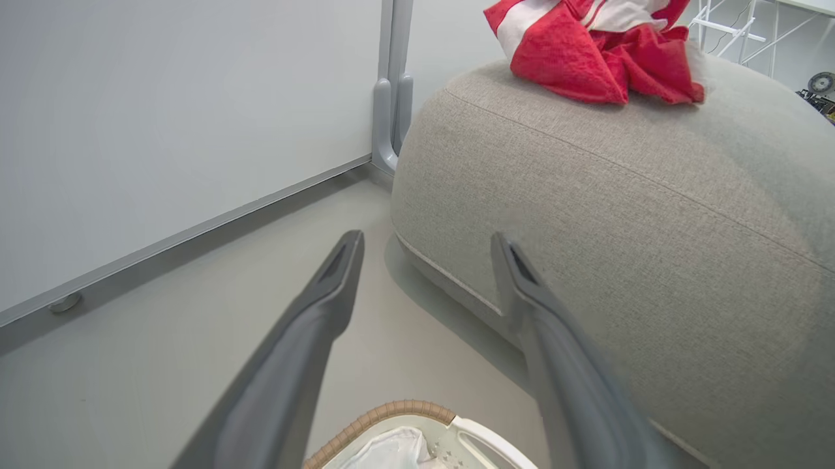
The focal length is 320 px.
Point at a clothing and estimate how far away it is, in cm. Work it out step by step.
Pixel: (586, 53)
Opposite edges: (505, 53), (687, 53)
Size in pixels = 687 - 505 = 182 px
Real size ≈ 16.4 cm
Distance from the camera = focal length · real size / size in pixels = 320 · 16.4 / 182 = 28.8 cm
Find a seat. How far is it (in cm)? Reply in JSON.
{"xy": [620, 209], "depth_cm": 26.8}
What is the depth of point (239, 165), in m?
0.479
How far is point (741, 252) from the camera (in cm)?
23.4
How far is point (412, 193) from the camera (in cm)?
40.8
